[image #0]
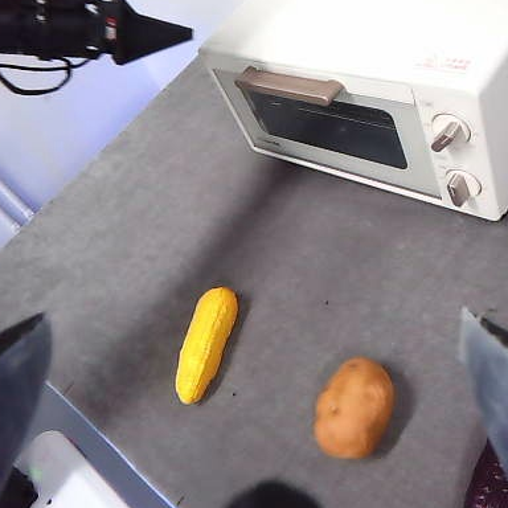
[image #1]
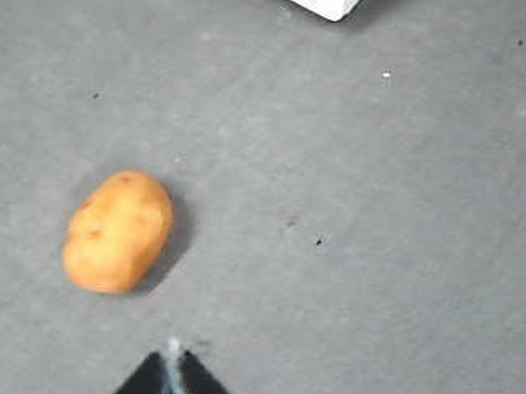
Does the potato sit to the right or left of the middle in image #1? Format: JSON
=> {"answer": "left"}
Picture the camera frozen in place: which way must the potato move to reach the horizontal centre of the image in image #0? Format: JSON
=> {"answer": "left"}
